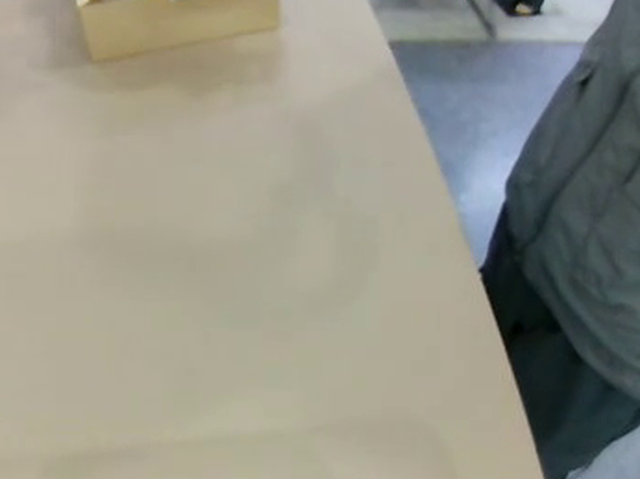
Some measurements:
Estimate the distance between the camera and the spot at pixel (204,376). 55.0 cm
What's the 3D distance the spot at pixel (23,461) to the spot at pixel (433,104)? 184.0 cm
How far from the camera would you say the spot at pixel (23,461) is? 49.1 cm
Which one is closer to the lens, the spot at pixel (163,182) or the spot at pixel (135,357), in this image? the spot at pixel (135,357)
In terms of depth, which comes first from the camera: the spot at pixel (433,104) or the spot at pixel (248,204)? the spot at pixel (248,204)
